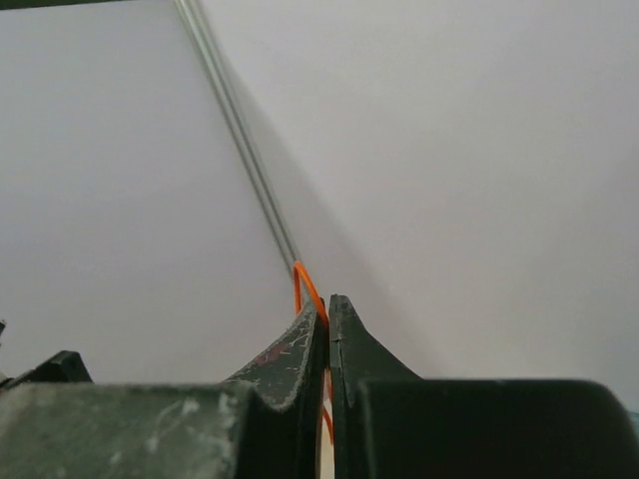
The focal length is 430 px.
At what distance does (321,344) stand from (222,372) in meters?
0.87

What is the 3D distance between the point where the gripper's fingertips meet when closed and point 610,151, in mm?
465

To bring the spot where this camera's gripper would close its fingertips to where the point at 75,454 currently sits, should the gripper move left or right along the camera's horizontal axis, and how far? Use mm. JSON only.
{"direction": "left", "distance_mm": 21}

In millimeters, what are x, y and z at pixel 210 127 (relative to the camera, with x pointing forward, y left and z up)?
(922, 229, 236)

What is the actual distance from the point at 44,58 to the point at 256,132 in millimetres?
384

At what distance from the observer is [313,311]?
4.79 inches

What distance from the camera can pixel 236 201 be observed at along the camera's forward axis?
0.95m

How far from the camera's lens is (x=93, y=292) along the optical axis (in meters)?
0.77

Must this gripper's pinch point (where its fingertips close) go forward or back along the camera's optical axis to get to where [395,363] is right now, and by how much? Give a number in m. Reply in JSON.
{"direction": "back", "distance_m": 0.064}

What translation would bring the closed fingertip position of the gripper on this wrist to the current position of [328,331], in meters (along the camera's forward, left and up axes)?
(-0.037, 0.002, -0.002)

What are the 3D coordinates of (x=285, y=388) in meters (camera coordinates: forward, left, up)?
(0.071, 0.006, -0.025)

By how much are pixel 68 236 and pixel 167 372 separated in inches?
12.11

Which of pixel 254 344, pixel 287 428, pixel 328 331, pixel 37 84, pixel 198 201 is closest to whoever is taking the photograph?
pixel 287 428

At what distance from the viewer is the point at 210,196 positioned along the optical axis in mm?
914

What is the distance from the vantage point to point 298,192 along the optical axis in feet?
3.00

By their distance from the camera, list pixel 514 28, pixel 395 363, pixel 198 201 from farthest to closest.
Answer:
pixel 198 201
pixel 514 28
pixel 395 363

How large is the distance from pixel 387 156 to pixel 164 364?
0.57 metres

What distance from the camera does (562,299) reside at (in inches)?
22.79

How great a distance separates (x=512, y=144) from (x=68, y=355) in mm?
543

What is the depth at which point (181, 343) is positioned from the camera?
0.86m

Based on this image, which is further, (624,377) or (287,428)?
(624,377)

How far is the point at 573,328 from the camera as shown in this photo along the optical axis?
585 millimetres

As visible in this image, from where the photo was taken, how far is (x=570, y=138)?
487mm

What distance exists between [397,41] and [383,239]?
1.098 feet

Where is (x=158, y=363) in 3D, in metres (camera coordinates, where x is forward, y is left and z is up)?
(0.833, 0.305, -0.236)

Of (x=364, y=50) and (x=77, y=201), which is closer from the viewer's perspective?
(x=364, y=50)
